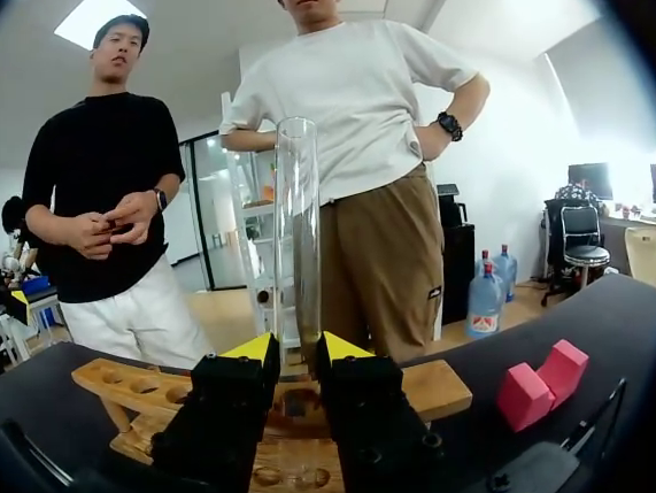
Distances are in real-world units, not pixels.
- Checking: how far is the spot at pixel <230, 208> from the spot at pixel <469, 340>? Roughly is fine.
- 303 cm
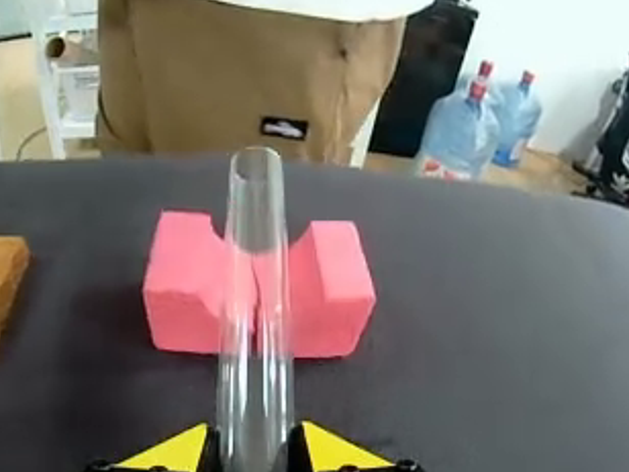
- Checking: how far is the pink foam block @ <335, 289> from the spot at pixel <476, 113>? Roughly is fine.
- 139 cm
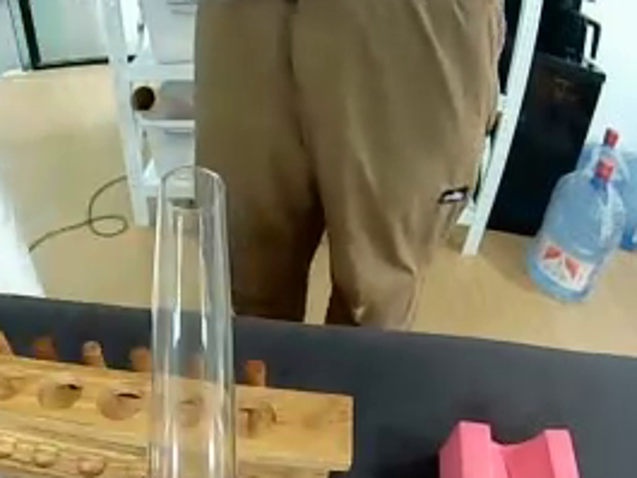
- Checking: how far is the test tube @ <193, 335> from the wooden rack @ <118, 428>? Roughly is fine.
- 11 cm
